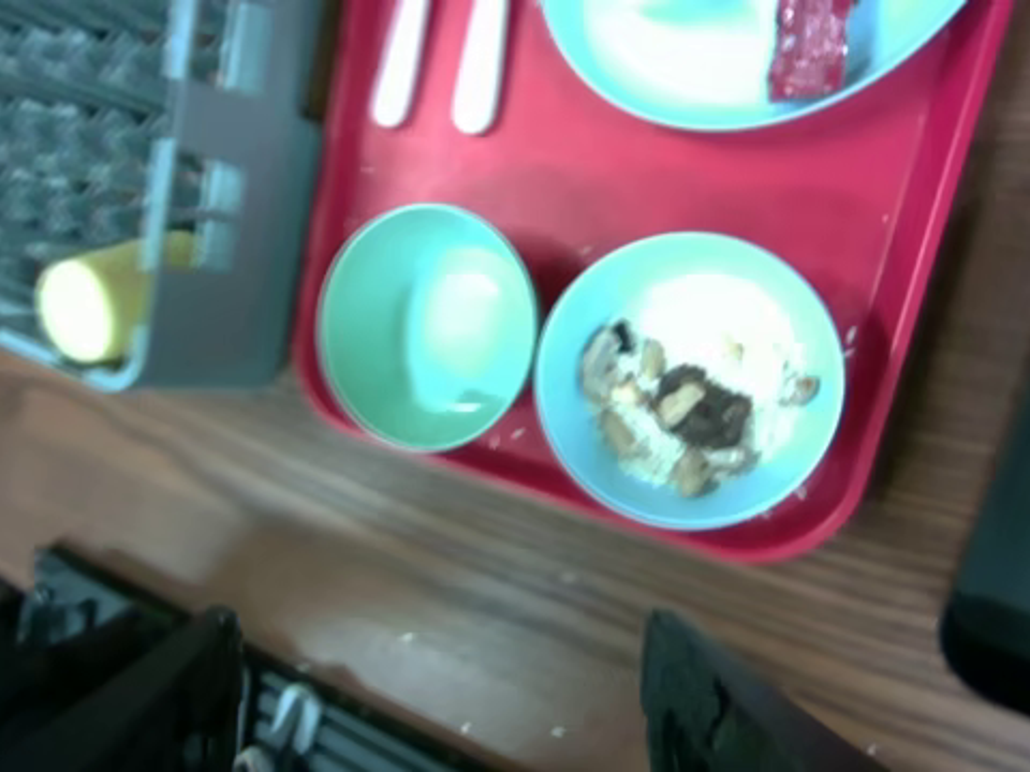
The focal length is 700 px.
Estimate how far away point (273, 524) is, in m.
0.451
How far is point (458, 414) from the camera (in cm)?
36.5
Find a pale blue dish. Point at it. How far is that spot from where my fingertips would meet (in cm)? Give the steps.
Where the fingertips would meet: pixel (438, 639), depth ≈ 9.5 cm
Pale blue dish: pixel (606, 297), depth ≈ 31.3 cm
Forward = object depth − fingertip depth = 31.3 − 9.5 = 21.8 cm
Right of the fingertips ≈ 7.5 cm
Down from the fingertips ≈ -7.4 cm
Total distance = √(forward² + right² + down²) = √(21.8² + 7.5² + (-7.4)²) = 24.2 cm
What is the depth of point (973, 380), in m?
0.270
